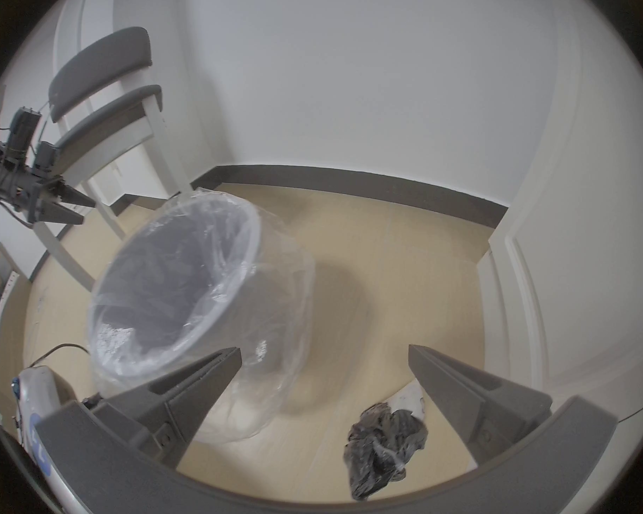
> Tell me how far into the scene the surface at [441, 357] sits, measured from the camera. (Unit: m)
Approximately 0.069 m.
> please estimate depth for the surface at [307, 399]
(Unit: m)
Approximately 0.253 m.
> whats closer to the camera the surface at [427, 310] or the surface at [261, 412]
The surface at [261, 412].
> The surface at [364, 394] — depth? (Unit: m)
Approximately 0.251 m.
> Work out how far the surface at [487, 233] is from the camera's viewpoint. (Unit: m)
Approximately 0.465 m.
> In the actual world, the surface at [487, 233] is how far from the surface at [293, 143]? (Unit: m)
Approximately 0.722 m.
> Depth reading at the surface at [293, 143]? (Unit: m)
Approximately 0.565 m.
